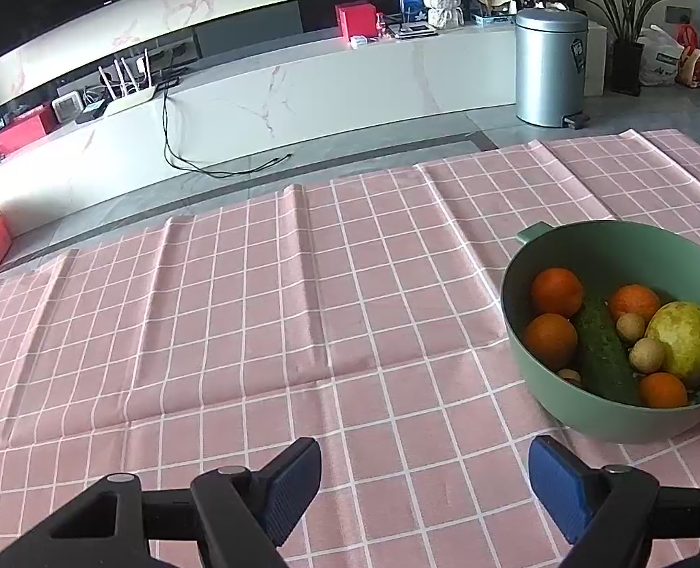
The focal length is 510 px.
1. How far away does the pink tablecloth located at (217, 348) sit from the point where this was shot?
46.9 cm
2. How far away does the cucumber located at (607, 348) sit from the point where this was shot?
33.0 cm
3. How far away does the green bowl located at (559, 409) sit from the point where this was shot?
30.6 cm
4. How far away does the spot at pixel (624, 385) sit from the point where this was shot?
30.2 cm
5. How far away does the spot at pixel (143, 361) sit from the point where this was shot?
47.3 cm
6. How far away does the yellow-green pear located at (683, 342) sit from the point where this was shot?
30.8 cm
